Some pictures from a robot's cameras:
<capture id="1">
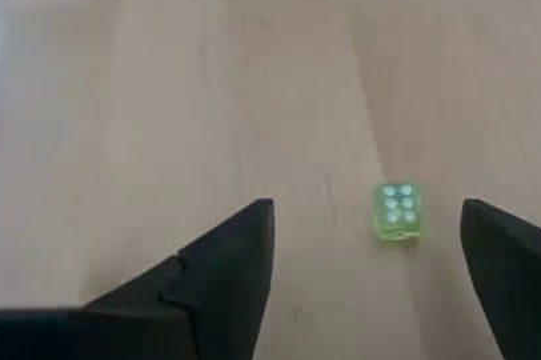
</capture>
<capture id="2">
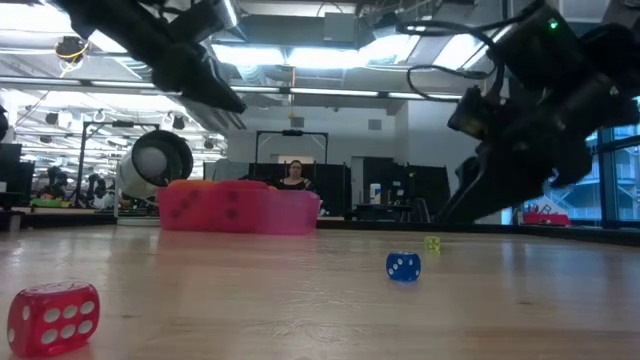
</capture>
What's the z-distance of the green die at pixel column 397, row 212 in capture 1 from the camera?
approx. 12.7 centimeters
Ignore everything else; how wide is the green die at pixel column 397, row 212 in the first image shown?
approx. 1.4 centimeters
